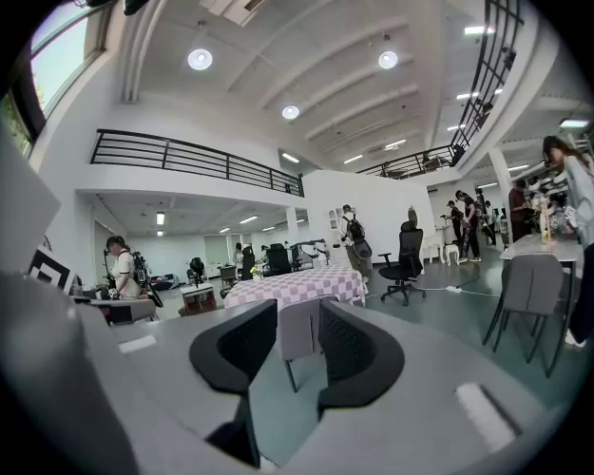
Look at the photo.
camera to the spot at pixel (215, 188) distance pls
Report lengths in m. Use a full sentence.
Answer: Relative to the camera, the spot at pixel (215, 188) sits at a depth of 2.77m.
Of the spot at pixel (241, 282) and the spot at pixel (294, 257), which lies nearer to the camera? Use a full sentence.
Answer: Of the spot at pixel (241, 282) and the spot at pixel (294, 257), the camera is closer to the spot at pixel (241, 282).
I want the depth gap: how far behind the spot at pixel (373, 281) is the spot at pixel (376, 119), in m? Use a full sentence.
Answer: Behind the spot at pixel (373, 281), at a greater camera distance, sits the spot at pixel (376, 119), by 1.65m.
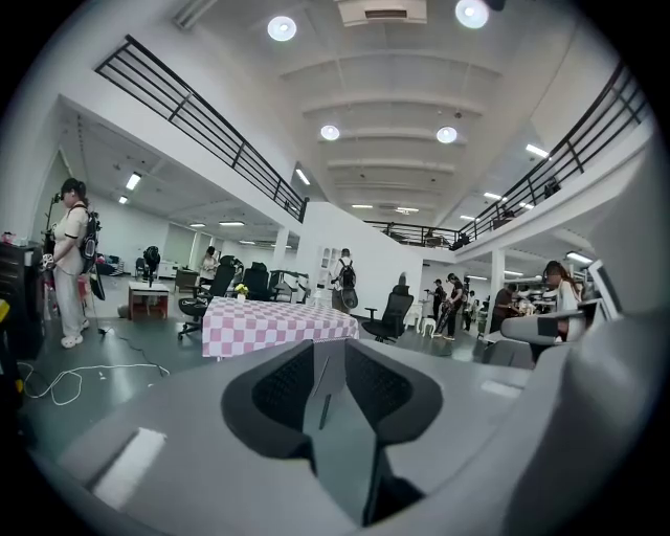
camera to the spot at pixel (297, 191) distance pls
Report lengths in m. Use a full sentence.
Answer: Relative to the camera, the spot at pixel (297, 191) sits at a depth of 5.40m.
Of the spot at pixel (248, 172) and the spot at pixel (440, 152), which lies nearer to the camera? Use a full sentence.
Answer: Of the spot at pixel (248, 172) and the spot at pixel (440, 152), the camera is closer to the spot at pixel (248, 172).
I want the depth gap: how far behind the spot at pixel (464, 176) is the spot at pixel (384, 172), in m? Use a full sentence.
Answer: Behind the spot at pixel (464, 176), at a greater camera distance, sits the spot at pixel (384, 172), by 1.58m.
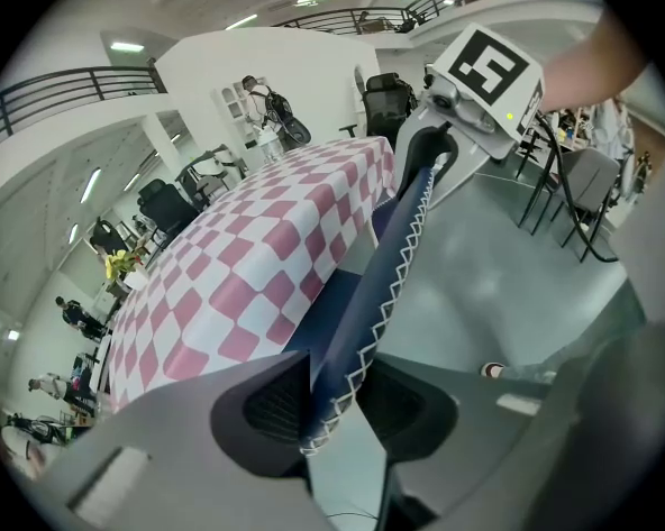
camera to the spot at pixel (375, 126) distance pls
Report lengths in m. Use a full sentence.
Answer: Relative to the camera, the spot at pixel (375, 126) sits at a depth of 1.50m.
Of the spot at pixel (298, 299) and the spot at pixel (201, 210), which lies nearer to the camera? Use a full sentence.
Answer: Of the spot at pixel (298, 299) and the spot at pixel (201, 210), the camera is closer to the spot at pixel (298, 299).
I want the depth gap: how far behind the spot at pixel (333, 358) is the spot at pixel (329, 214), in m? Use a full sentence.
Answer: Behind the spot at pixel (333, 358), at a greater camera distance, sits the spot at pixel (329, 214), by 0.33m.
